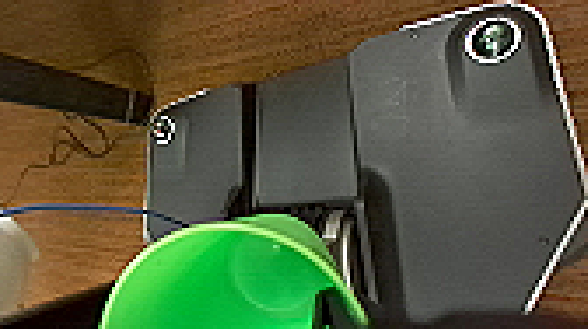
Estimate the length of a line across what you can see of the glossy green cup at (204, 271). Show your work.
Actual size ≈ 8.3 cm
Edges: (124, 271), (337, 271)
Size in the image = 337 - 124 = 213 px
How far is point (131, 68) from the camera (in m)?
0.887
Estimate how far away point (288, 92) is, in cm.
55.5
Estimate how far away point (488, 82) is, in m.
0.369
